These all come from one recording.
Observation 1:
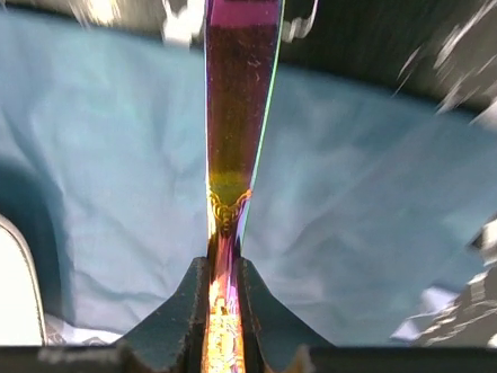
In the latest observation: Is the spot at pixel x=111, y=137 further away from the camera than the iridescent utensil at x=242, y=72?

Yes

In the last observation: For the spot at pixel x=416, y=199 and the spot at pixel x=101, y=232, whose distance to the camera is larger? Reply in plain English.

The spot at pixel x=101, y=232 is further away.

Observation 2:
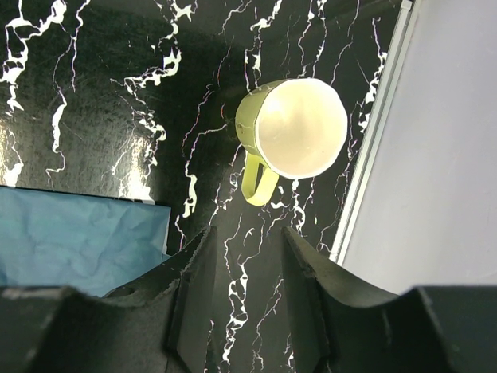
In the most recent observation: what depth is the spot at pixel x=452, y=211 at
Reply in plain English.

The depth is 34 cm.

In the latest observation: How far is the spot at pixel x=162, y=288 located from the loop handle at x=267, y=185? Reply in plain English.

My estimate is 21 cm.

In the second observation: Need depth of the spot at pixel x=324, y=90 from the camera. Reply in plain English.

It's 25 cm away.

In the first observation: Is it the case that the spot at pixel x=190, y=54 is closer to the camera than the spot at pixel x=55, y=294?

Yes

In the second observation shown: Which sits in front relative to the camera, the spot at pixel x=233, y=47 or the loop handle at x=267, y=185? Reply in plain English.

The loop handle at x=267, y=185 is closest.

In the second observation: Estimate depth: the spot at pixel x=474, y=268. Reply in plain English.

That's 31 cm.

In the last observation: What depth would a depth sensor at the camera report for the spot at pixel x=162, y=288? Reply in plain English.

Estimated at 8 cm.

